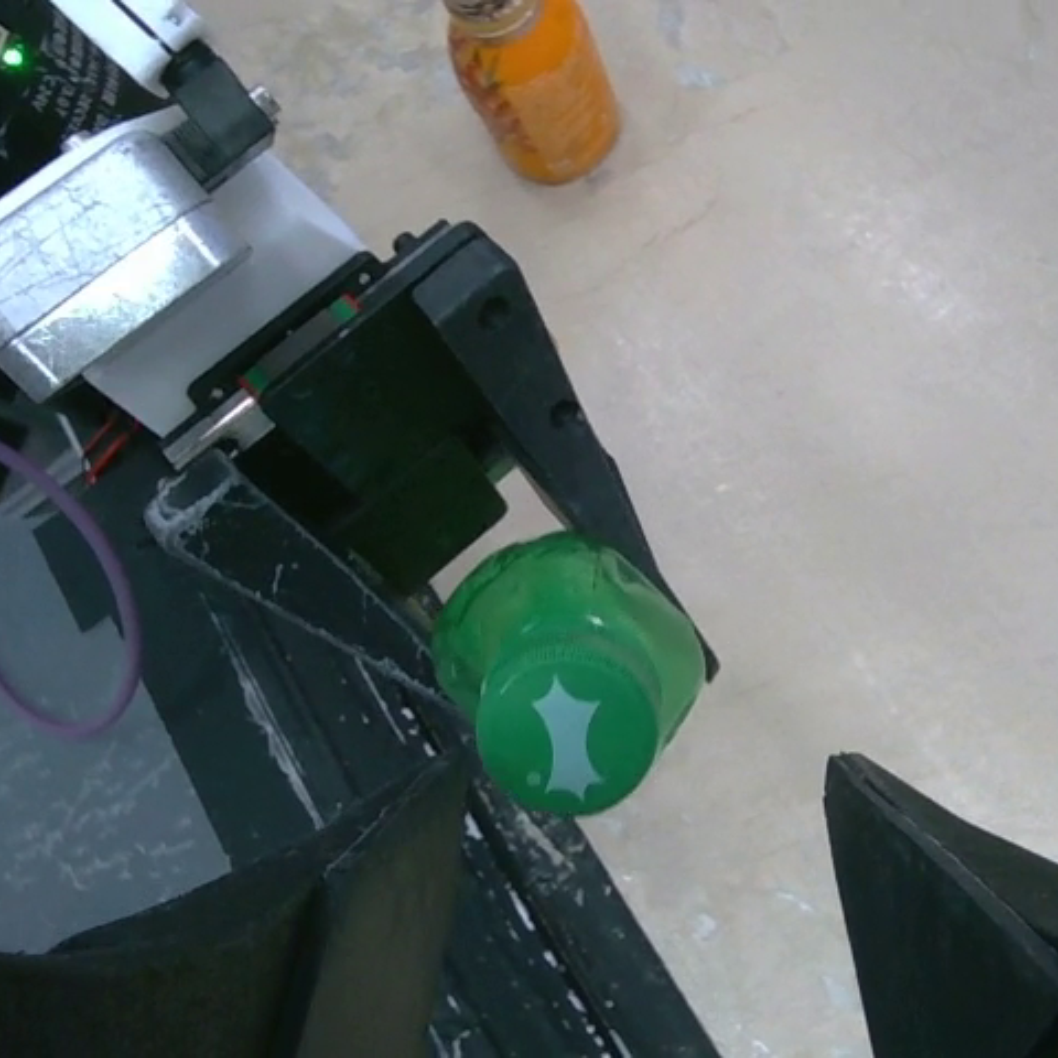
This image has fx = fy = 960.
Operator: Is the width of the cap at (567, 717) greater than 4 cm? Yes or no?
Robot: No.
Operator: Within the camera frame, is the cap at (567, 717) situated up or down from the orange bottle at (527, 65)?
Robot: Down.
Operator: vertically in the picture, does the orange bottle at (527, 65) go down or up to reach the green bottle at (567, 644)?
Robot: Down.
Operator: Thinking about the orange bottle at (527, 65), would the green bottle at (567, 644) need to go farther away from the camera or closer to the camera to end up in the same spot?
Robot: Farther.
